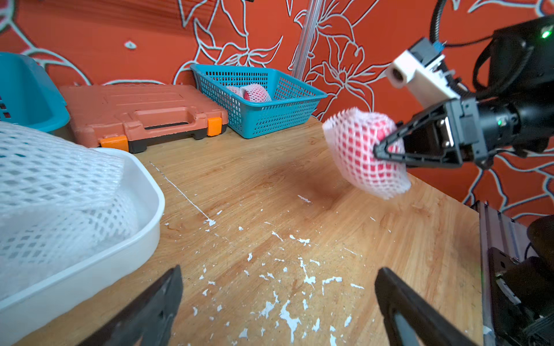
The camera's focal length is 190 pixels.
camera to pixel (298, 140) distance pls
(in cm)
About 55.7 cm.
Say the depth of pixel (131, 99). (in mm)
Looks like 389 mm.
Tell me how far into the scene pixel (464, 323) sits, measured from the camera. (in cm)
Pixel (464, 323) sits about 25.8 cm away.
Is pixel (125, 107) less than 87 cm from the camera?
yes
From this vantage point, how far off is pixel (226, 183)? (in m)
Close to 0.356 m.
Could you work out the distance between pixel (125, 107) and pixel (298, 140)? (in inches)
Roughly 15.5 in in a straight line.
